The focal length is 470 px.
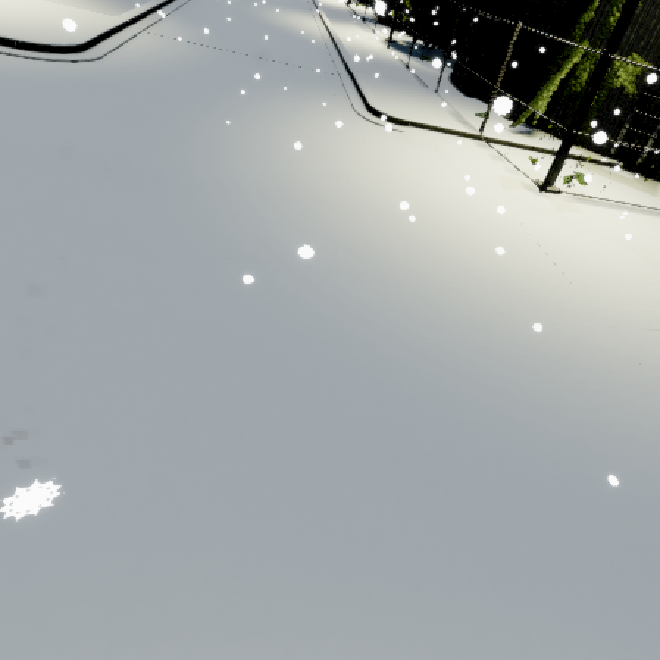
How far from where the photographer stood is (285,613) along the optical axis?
3.26 metres

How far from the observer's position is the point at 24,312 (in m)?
4.89

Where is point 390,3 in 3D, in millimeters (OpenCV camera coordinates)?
(4503, -24465, 32670)

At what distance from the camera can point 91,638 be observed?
304 cm

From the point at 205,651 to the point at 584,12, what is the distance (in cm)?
1738

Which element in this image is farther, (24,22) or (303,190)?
(24,22)

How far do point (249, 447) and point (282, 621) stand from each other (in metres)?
1.31

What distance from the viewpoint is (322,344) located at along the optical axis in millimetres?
5240

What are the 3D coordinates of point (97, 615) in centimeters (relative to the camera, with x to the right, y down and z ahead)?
(-134, 165, 313)

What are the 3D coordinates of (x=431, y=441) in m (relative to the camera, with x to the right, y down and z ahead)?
(0.97, 1.03, 4.47)

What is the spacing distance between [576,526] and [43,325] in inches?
203

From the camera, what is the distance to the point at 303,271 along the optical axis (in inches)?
247

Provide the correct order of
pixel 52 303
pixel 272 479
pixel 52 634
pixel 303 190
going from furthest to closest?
pixel 303 190
pixel 52 303
pixel 272 479
pixel 52 634

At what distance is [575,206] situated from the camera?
10.1 meters

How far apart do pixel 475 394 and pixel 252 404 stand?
2.34 m

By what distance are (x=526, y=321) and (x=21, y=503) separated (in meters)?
6.08

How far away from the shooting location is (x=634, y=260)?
864 cm

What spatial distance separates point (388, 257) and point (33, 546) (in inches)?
203

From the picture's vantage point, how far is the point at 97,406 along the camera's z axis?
4.21 meters

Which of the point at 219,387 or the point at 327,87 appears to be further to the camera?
the point at 327,87

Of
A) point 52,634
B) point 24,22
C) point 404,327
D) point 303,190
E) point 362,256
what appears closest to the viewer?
point 52,634

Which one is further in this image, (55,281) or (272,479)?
(55,281)

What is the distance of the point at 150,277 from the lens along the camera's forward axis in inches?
222
